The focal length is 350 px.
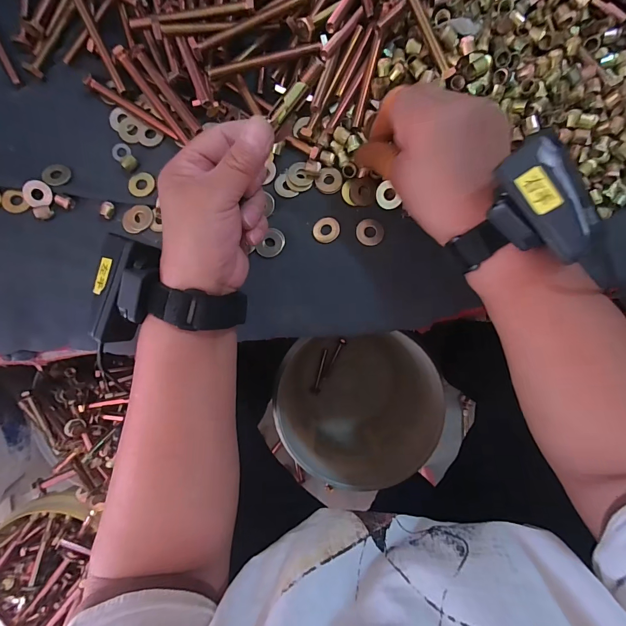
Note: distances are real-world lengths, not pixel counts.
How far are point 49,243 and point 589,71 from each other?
49.5 cm

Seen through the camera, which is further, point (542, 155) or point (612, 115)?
point (612, 115)

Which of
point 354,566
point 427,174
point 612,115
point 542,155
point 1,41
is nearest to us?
point 542,155

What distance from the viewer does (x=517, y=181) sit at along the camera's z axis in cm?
19.7

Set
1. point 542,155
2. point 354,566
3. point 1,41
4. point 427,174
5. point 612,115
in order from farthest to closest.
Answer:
point 1,41
point 612,115
point 354,566
point 427,174
point 542,155

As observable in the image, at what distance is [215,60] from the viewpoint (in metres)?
0.31

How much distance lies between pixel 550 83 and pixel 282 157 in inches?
8.97

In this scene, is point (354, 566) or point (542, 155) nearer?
point (542, 155)

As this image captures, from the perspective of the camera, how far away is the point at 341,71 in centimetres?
30.8

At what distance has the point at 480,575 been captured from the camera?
0.22 meters

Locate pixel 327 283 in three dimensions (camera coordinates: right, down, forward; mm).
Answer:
(12, -26, 302)

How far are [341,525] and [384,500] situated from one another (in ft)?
1.20

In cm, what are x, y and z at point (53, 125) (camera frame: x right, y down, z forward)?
(-25.4, -18.4, 34.2)

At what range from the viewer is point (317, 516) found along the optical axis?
1.018ft

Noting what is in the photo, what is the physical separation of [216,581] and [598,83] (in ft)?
1.64

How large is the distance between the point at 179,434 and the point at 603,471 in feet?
0.98

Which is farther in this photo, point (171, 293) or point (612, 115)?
point (612, 115)

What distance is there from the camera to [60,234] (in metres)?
0.33

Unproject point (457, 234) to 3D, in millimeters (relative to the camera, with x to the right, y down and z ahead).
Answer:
(100, -55, 242)

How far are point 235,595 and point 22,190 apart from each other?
382mm

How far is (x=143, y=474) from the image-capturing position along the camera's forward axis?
0.23 metres

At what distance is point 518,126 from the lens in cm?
28.6

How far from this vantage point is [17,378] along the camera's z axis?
0.62 meters
